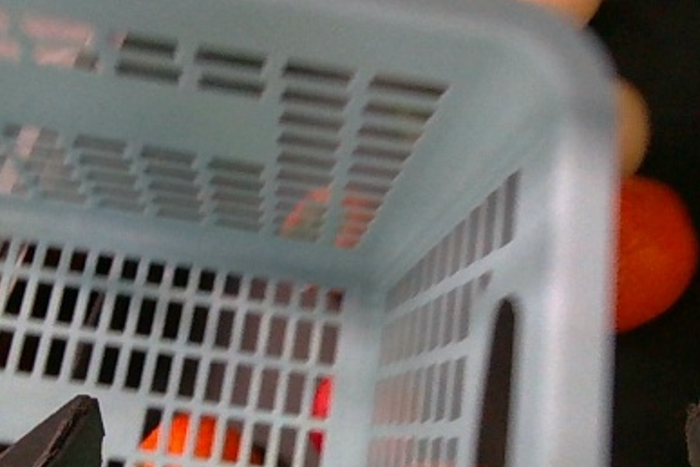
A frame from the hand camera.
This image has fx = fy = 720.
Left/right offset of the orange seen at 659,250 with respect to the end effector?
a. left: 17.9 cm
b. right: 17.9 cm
b.
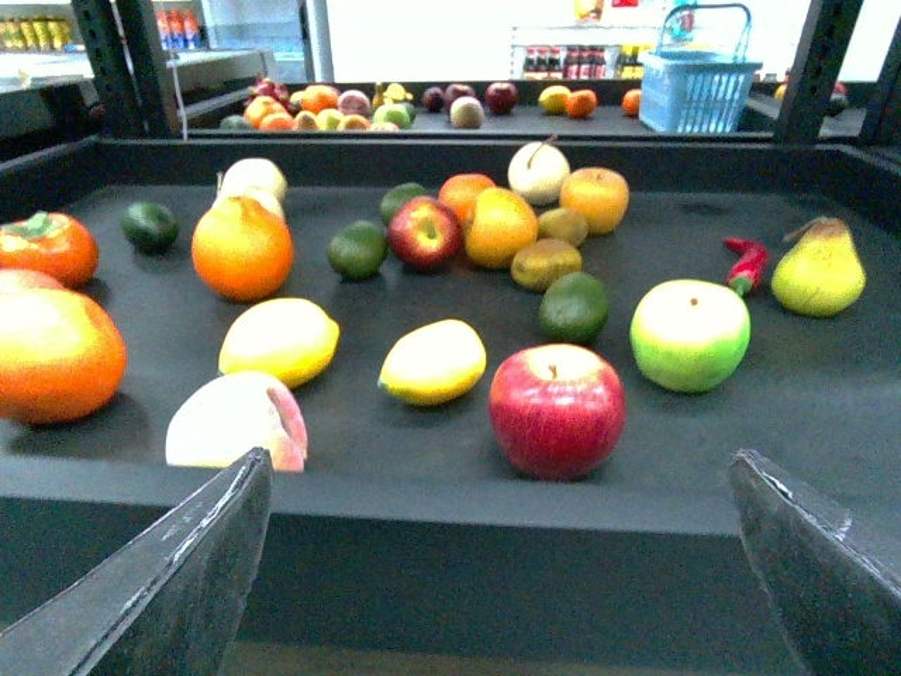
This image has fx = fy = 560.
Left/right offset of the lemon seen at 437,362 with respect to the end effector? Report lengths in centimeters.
left: 1.9 cm
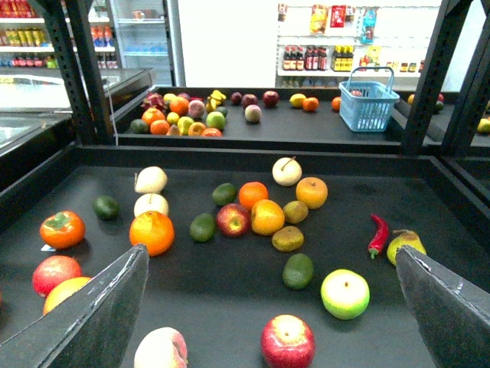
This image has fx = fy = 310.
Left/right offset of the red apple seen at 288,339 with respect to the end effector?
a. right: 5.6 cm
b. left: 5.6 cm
a.
